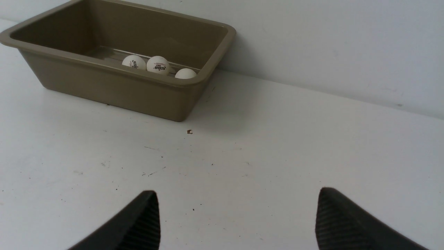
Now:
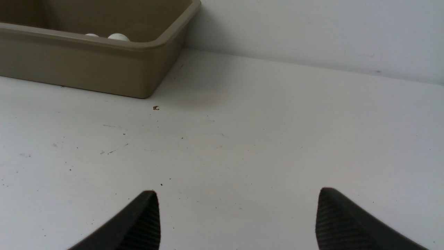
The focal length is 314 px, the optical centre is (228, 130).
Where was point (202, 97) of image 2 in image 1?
[231, 123]
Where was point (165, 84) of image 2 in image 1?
[198, 107]
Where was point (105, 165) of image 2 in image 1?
[145, 187]
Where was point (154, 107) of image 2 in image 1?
[188, 131]
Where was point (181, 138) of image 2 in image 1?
[211, 164]
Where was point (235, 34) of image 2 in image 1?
[265, 60]
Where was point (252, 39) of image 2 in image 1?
[281, 65]
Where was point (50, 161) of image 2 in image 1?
[99, 179]
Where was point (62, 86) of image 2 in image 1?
[108, 104]
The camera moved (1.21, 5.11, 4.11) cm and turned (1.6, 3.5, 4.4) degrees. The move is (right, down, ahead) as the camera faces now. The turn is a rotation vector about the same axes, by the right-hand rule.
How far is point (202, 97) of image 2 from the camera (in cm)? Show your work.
In image 1: (231, 123)
Lens distortion: small
With the camera's turn undone = (231, 123) rotated by (-1.6, -3.5, -4.4) degrees = (212, 132)
Disparity in y = 132 - 97 = 35 px
Pixels from centre = 132 - 130 = 2 px
Depth = (focal length · move down - pixels from centre · move ahead) / disparity = (314 · 5.11 - 2 · 4.11) / 35 = (1604.54 - 8.22) / 35 = 1596.32 / 35 = 45.6 cm
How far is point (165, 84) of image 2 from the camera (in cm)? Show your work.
In image 1: (198, 107)
Lens distortion: small
With the camera's turn undone = (198, 107) rotated by (-1.6, -3.5, -4.4) degrees = (177, 119)
Disparity in y = 119 - 84 = 35 px
Pixels from centre = 119 - 130 = -11 px
Depth = (focal length · move down - pixels from centre · move ahead) / disparity = (314 · 5.11 - (-11) · 4.11) / 35 = (1604.54 - (-45.21)) / 35 = 1649.75 / 35 = 47.1 cm
